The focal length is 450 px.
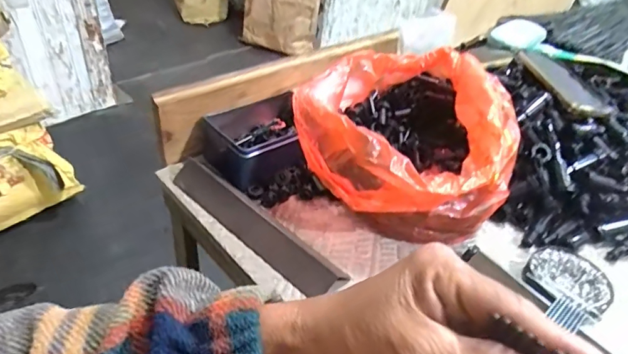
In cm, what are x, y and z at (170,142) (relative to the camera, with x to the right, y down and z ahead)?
(-17.9, -4.3, 56.7)

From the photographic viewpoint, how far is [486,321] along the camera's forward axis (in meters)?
0.187

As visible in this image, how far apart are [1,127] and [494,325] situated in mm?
1669

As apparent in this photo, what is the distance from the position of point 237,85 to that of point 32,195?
1317 mm

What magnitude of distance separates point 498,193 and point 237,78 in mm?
347

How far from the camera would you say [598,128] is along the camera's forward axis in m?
0.635

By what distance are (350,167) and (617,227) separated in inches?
13.37

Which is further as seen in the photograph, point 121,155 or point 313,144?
point 121,155

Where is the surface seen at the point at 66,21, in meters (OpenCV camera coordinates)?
(-1.054, -0.664, 1.934)

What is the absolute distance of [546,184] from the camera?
570 millimetres

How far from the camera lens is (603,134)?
24.76 inches

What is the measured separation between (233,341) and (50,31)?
2.159 metres

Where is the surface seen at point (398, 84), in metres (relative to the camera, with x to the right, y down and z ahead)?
(0.126, -0.138, 0.679)

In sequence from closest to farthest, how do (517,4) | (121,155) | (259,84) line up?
1. (259,84)
2. (517,4)
3. (121,155)

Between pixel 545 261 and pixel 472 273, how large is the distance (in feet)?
1.203

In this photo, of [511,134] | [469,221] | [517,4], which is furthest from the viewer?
[517,4]

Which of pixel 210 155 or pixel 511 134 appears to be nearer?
pixel 511 134

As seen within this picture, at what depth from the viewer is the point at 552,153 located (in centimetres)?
58.4

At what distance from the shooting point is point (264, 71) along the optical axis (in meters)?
0.615

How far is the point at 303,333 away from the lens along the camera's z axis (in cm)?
21.8

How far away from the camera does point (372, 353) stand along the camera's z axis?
20.0 cm

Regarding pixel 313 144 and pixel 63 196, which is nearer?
pixel 313 144

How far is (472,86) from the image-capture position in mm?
552
